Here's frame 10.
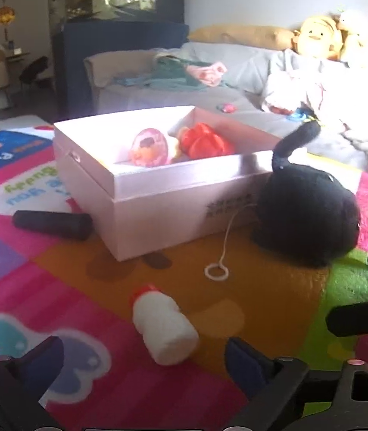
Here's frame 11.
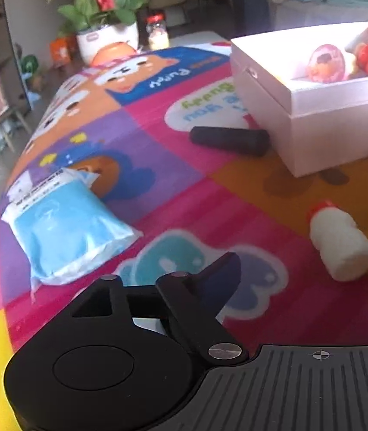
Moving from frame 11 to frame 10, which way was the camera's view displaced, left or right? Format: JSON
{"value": "right"}
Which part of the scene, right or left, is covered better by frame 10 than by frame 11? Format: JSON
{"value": "right"}
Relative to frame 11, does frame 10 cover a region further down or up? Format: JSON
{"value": "up"}
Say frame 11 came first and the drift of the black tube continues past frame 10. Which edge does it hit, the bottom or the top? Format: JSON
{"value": "the bottom"}
